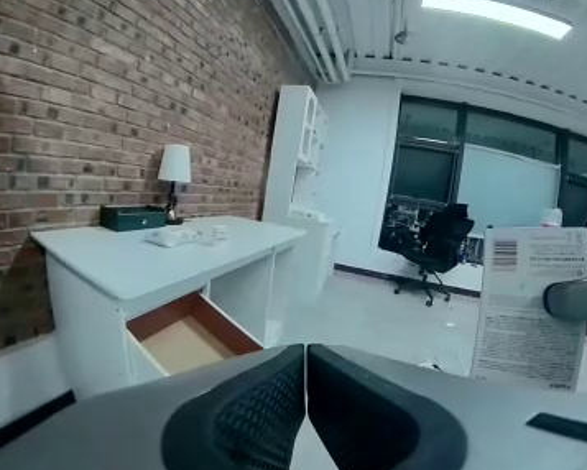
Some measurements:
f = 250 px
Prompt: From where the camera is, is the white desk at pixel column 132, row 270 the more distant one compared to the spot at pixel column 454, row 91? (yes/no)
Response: no

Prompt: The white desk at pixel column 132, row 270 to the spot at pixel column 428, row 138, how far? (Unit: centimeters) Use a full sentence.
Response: In the real scene, the white desk at pixel column 132, row 270 and the spot at pixel column 428, row 138 are separated by 407 centimetres, point to point.

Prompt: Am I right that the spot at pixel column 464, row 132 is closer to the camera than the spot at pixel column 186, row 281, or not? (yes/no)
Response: no

